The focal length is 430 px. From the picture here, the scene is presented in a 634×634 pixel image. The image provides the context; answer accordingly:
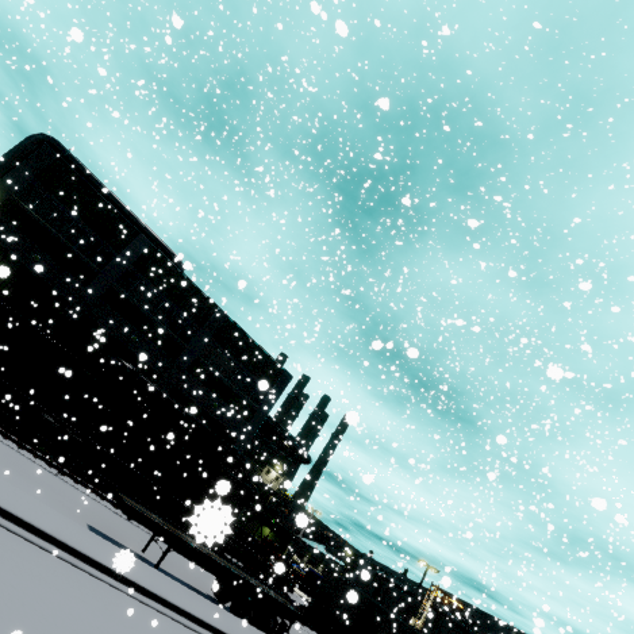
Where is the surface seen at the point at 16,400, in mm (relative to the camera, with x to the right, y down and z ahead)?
(-16045, 4511, 21696)

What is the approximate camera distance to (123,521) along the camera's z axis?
19737 mm

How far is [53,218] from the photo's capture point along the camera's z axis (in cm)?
2830

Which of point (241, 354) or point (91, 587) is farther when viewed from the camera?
point (241, 354)

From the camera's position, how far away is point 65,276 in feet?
92.6

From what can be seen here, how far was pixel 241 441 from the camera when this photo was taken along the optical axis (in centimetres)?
3417

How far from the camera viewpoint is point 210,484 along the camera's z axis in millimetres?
27356

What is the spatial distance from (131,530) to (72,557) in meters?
10.0

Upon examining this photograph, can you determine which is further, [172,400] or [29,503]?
[172,400]

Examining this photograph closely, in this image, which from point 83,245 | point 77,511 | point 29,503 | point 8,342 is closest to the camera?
point 29,503

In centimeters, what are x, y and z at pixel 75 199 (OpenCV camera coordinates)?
(-1674, -796, 2911)

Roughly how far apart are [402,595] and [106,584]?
73.5m

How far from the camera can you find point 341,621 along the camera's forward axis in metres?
20.3

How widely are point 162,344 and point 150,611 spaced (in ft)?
74.3

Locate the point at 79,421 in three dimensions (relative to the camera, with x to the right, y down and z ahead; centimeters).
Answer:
(-1628, 714, 2792)

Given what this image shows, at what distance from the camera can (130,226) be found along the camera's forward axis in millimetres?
31092

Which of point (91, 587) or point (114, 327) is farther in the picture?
point (114, 327)

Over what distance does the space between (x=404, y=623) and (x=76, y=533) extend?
1858cm

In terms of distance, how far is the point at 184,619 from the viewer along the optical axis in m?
11.9

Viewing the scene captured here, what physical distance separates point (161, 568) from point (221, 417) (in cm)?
1638

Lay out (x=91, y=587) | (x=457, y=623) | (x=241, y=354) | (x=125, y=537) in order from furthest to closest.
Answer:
(x=457, y=623)
(x=241, y=354)
(x=125, y=537)
(x=91, y=587)

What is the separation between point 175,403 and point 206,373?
3896mm

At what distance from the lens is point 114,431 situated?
79.8 feet
